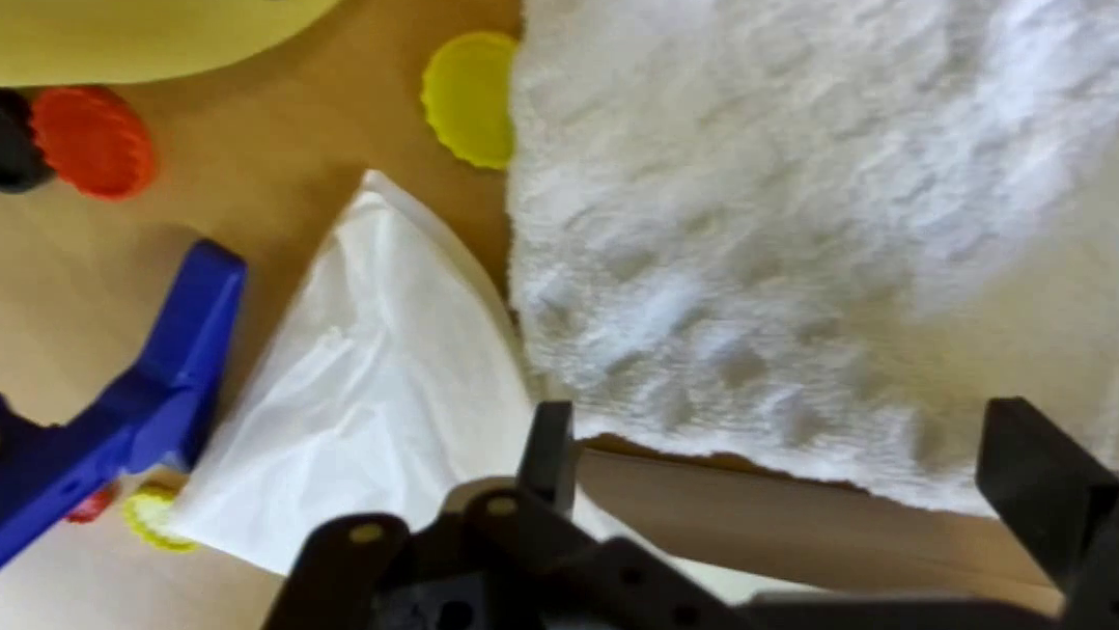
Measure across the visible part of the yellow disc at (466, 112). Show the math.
True span ≈ 3.1 cm
Opposite edges: (465, 161), (470, 32)
Span in the image = √((470 − 465)² + (161 − 32)²) = 129 px
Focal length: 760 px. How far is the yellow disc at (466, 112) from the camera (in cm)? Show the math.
Depth = focal length × true span / span in the image = 760 × 3.1 / 129 = 18.3 cm
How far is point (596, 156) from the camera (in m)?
0.17
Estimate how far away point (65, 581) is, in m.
0.36
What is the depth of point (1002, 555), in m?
0.22
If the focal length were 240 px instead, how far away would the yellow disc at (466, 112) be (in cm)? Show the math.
Depth = focal length × true span / span in the image = 240 × 3.1 / 129 = 5.8 cm
